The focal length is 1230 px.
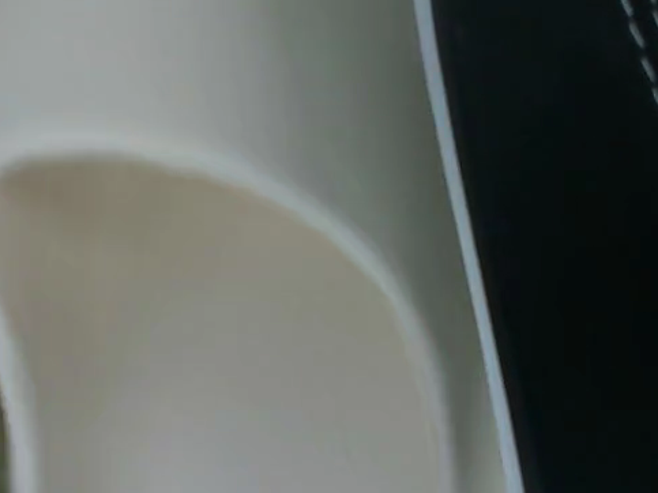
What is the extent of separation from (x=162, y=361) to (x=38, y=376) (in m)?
0.027

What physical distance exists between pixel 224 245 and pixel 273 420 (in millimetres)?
38

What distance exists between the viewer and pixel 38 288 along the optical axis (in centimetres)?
23.2

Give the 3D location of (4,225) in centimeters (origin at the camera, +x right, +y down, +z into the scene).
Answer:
(-5.7, -0.4, 21.9)

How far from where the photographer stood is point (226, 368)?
25.8 cm

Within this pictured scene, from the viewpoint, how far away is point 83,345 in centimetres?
24.7

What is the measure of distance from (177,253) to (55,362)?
1.30 inches

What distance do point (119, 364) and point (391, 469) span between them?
0.195 ft

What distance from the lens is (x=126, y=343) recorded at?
0.253 m

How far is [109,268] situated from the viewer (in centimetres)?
24.8

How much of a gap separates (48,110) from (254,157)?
3.4 cm

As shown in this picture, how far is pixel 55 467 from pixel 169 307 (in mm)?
39

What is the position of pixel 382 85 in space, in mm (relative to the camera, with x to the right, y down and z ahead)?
(9, -26, 200)

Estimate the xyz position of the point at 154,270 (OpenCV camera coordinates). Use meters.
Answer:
(-0.036, 0.005, 0.253)

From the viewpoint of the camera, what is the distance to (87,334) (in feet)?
0.812

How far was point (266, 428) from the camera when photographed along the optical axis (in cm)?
25.8

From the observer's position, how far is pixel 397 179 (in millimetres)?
195

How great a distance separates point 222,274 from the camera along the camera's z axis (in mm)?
257
